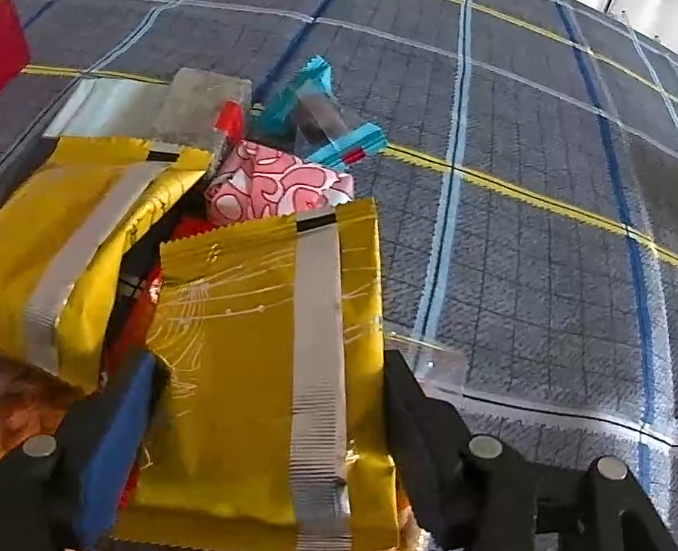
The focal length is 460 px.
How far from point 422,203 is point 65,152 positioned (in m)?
0.154

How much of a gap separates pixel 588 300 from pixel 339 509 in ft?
0.485

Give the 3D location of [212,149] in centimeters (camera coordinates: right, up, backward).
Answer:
(-4.7, 4.7, -16.1)

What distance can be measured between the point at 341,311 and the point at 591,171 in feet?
0.646

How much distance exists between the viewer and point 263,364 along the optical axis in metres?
0.113

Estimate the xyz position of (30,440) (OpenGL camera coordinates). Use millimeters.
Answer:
(-56, -33, -68)

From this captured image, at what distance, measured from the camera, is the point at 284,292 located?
123 mm

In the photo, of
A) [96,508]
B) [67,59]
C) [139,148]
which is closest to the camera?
[96,508]

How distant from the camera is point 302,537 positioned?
94mm

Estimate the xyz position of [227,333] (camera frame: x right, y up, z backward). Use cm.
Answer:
(-2.9, -1.6, -11.8)

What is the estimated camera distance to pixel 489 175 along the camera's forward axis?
8.46 inches

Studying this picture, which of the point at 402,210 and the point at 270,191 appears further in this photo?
the point at 402,210

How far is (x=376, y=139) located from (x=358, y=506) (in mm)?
137

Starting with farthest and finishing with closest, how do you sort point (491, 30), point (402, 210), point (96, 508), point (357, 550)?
point (491, 30) > point (402, 210) > point (357, 550) > point (96, 508)

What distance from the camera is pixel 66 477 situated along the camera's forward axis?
2.49 inches

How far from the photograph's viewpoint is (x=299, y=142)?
18.5cm

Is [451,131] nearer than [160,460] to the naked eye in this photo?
No

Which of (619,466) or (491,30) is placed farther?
(491,30)

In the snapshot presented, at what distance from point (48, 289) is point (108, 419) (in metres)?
0.048

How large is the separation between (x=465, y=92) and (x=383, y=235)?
127 mm

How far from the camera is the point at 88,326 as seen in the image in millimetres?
107

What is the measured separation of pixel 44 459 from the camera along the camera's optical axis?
64mm

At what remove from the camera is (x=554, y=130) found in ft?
0.810
